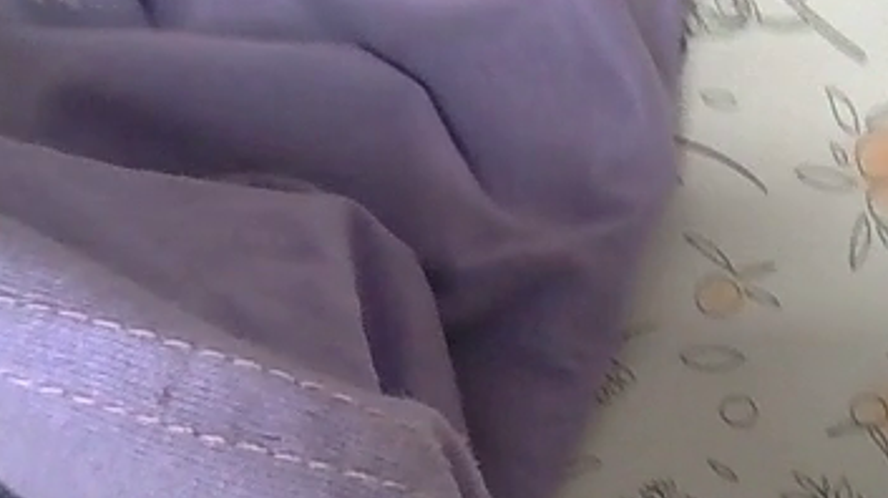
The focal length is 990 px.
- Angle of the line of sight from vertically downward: 28 deg
